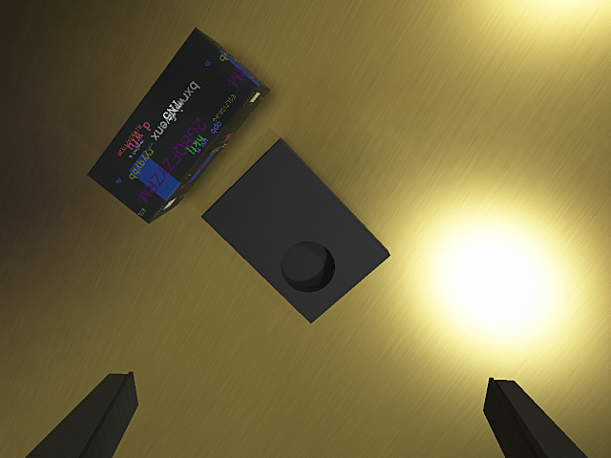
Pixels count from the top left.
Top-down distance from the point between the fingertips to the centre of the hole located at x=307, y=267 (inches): 0.6 in
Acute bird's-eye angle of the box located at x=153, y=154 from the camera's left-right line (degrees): 49°
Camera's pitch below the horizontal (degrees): 75°
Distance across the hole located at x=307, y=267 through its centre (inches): 1.1 in
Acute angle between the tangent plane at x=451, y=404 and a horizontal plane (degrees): 0°
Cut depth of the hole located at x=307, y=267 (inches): 0.3 in
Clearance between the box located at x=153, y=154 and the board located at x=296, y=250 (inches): 0.5 in
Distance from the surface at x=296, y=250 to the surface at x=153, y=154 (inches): 3.4 in
